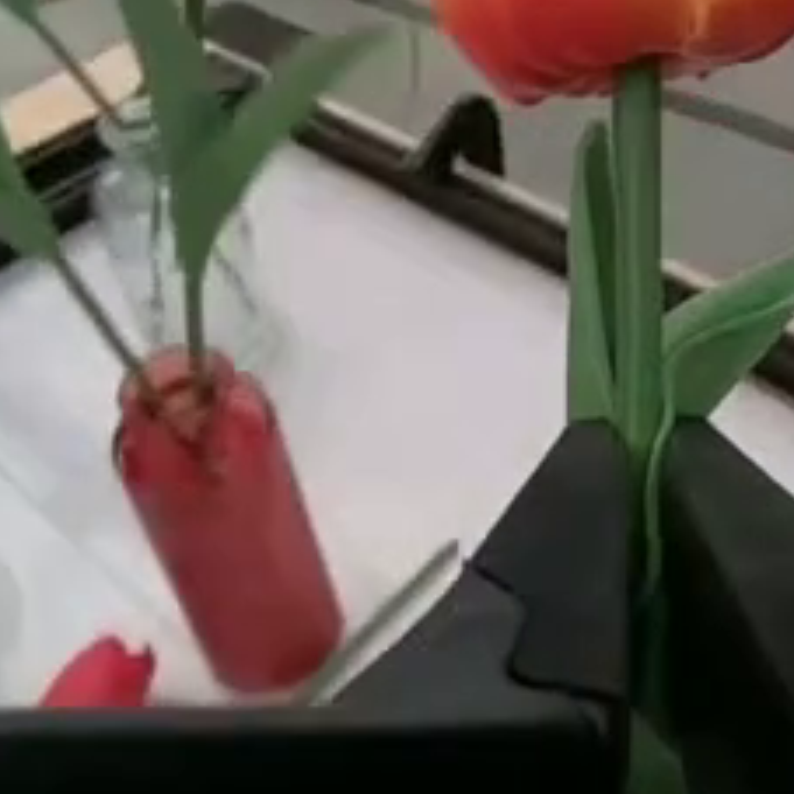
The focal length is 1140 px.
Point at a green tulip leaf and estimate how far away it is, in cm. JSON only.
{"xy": [729, 323], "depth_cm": 11.5}
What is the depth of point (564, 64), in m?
0.10
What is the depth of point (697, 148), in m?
2.19
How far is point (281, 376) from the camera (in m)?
0.55
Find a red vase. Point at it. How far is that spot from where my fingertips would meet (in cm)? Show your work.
Where the fingertips would meet: pixel (642, 472), depth: about 10.9 cm
Red vase: pixel (208, 470), depth: about 34.2 cm
Forward = object depth - fingertip depth = 34.2 - 10.9 = 23.3 cm
Right of the fingertips: about -10.9 cm
Down from the fingertips: about 3.9 cm
Straight-line distance = sqrt(forward^2 + right^2 + down^2) = sqrt(23.3^2 + (-10.9)^2 + 3.9^2) = 26.0 cm
